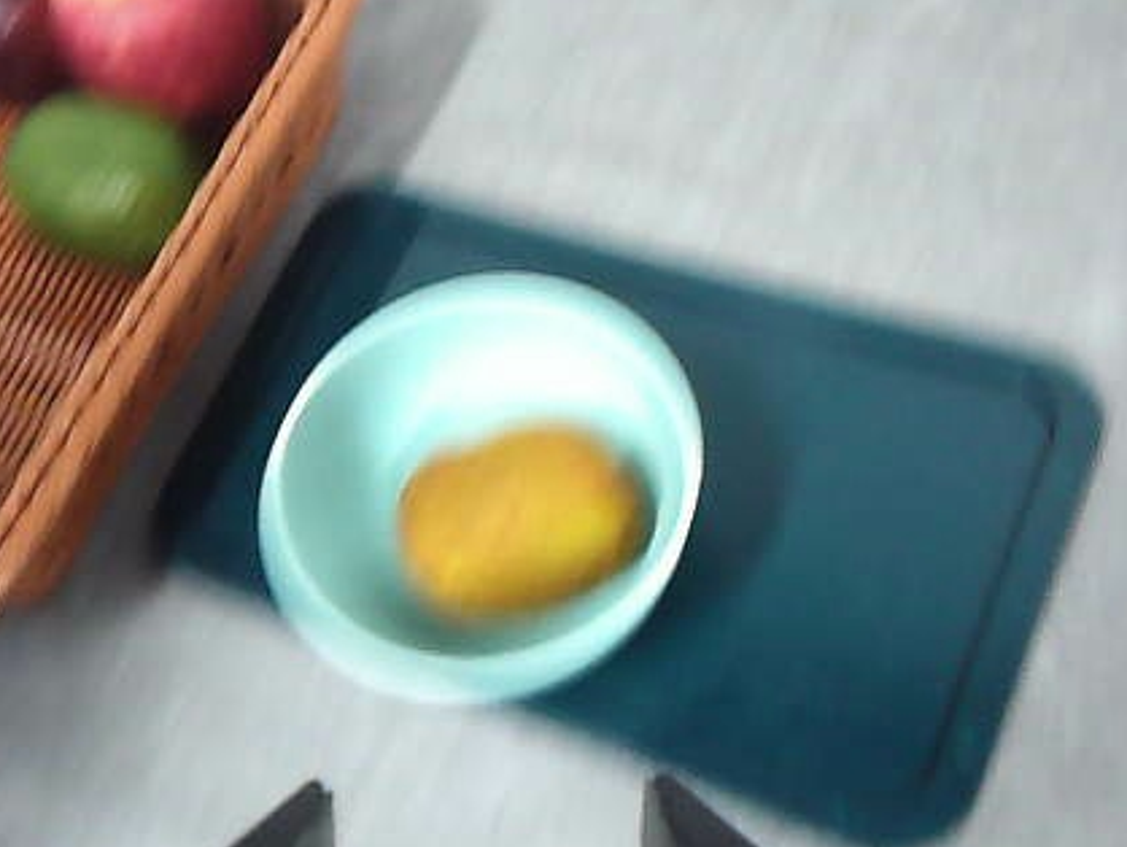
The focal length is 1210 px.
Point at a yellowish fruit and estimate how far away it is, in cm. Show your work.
Location: (103, 179)
Edge pixels: (62, 247), (133, 105)
Apparent size = sqrt((133 - 62)**2 + (247 - 105)**2) = 159 px
Physical size ~ 5.3 cm
Distance from the camera = focal length * physical size / apparent size = 1210 * 5.3 / 159 = 40.3 cm
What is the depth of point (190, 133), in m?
0.421
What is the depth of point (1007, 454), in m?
0.357
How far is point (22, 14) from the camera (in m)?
0.425
